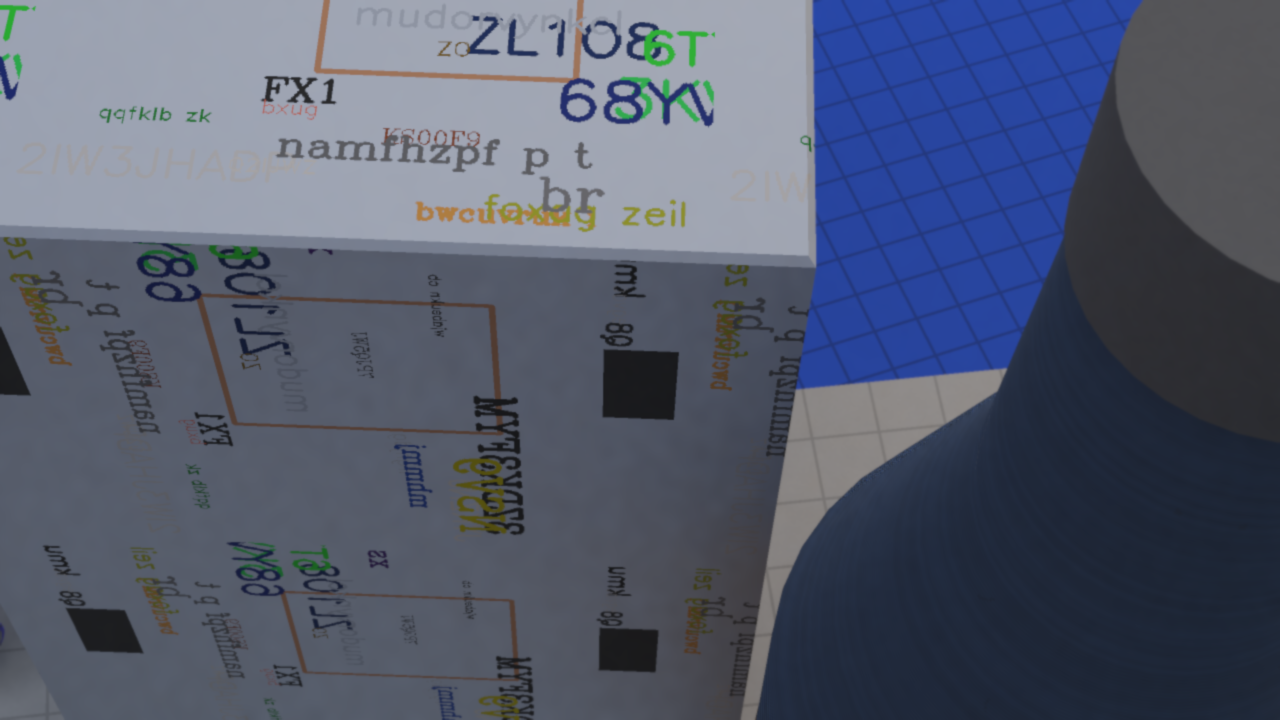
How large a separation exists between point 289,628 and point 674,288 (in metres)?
0.096

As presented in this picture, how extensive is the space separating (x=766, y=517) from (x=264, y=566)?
6.3cm

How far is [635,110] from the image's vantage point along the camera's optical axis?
21.0 cm

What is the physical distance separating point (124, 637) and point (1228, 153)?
0.615 feet

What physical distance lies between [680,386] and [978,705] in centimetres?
5.2

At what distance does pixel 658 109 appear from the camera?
21.1 cm

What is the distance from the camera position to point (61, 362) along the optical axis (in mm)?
221

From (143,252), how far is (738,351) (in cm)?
5.9

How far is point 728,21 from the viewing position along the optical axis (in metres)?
0.216

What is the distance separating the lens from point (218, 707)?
0.989 ft

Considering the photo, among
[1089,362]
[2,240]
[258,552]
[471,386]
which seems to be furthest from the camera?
[258,552]

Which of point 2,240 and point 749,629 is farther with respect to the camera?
point 749,629

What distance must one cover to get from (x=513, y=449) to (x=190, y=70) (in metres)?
0.054

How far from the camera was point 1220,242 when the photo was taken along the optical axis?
130 mm

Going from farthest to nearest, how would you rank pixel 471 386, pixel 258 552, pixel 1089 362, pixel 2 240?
pixel 258 552 > pixel 471 386 > pixel 2 240 > pixel 1089 362

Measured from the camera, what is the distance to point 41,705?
0.358m

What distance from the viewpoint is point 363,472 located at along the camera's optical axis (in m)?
0.240

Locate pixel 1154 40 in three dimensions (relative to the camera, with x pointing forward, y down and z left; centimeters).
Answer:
(13.8, -2.1, -3.3)

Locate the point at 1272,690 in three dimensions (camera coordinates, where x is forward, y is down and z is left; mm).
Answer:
(178, 27, -52)

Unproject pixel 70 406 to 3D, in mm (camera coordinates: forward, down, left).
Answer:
(229, 5, 61)

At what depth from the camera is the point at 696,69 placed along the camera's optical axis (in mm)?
213

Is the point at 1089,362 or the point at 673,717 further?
the point at 673,717
